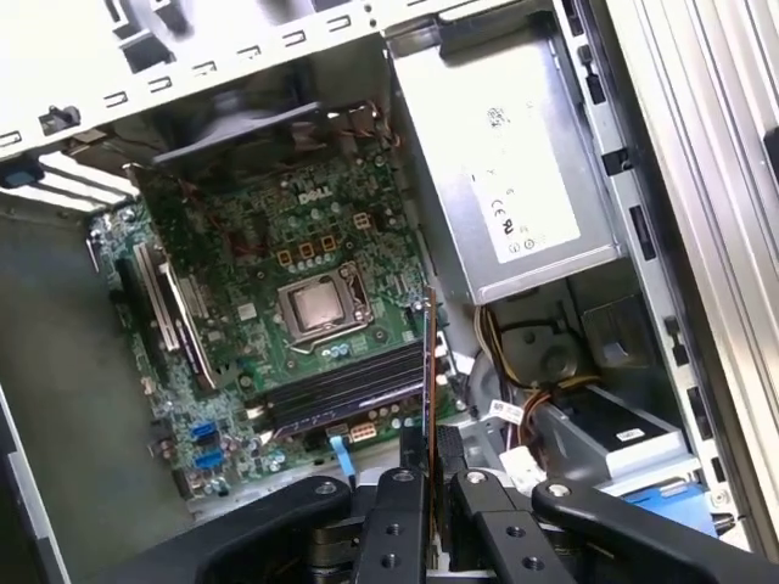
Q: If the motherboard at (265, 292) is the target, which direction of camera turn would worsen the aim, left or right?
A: right
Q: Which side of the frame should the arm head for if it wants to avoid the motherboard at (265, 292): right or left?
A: right
